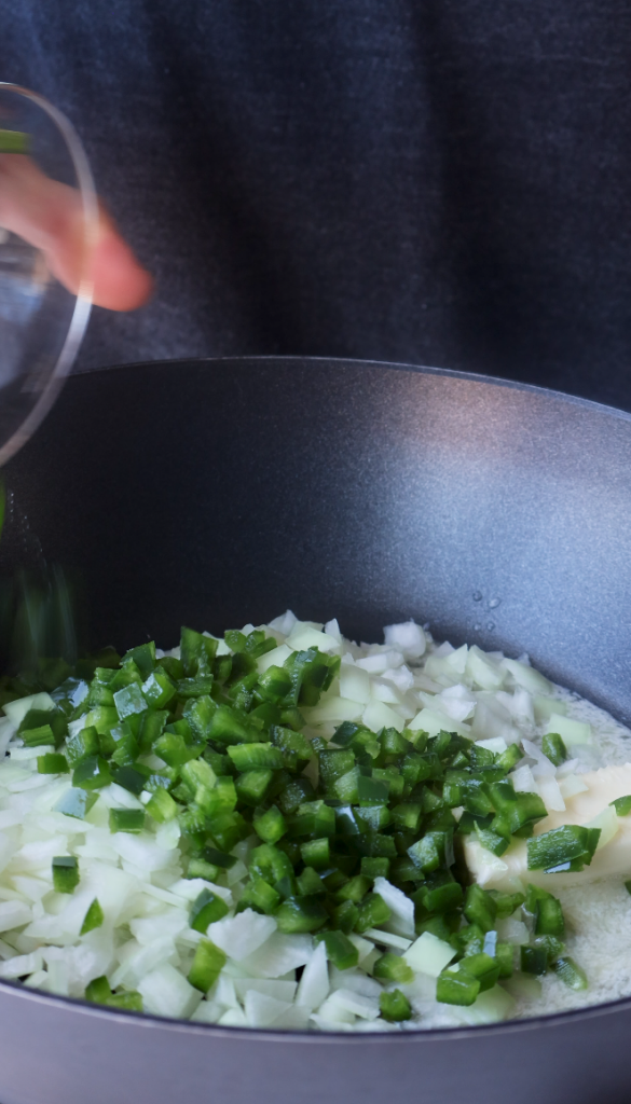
lens-to-diced onion piece at column 314, row 980 distance (meters)	0.379
Distance (the diced onion piece at column 314, row 980, the spot at column 58, row 535) (meters)	0.181
the spot at column 58, row 535 camera depth (meters)	0.495
line length the spot at column 254, row 766 to the spot at column 492, row 866 (meters)	0.069
the spot at column 492, row 866 camera range (meters)	0.411
